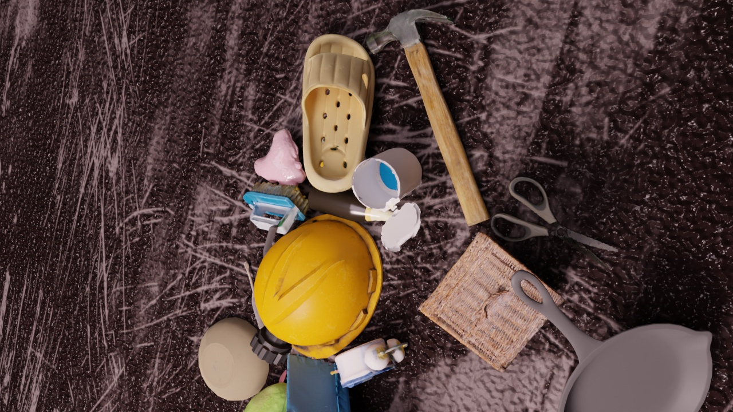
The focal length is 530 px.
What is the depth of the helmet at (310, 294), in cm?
82.8
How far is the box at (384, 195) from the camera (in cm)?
74.4
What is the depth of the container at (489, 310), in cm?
64.9
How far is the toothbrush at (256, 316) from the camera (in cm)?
93.8
